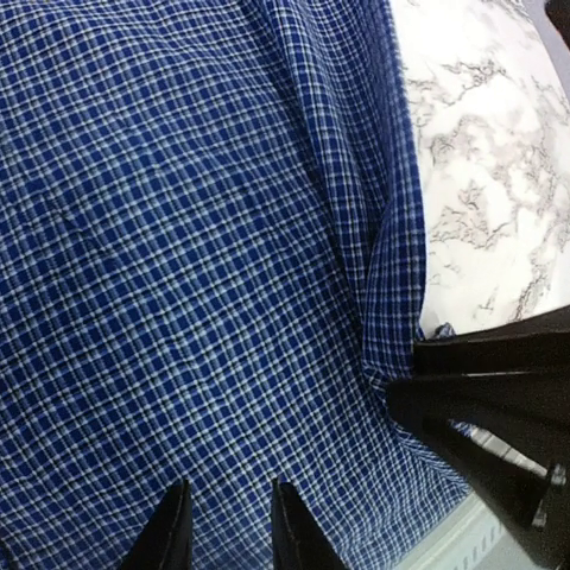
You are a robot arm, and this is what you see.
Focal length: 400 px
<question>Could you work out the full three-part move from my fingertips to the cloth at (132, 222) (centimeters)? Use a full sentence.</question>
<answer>The gripper-frame move from the fingertips to the cloth is 3.4 centimetres left, 5.4 centimetres up and 6.8 centimetres forward.</answer>
